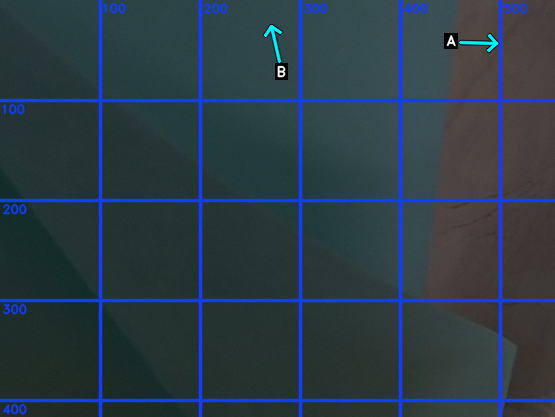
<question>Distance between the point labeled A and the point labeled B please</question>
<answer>~5.1 cm</answer>
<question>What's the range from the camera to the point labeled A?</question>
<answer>It's 11.1 cm away.</answer>
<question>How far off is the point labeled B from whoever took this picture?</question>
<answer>It's roughly 7.7 cm from the lens.</answer>
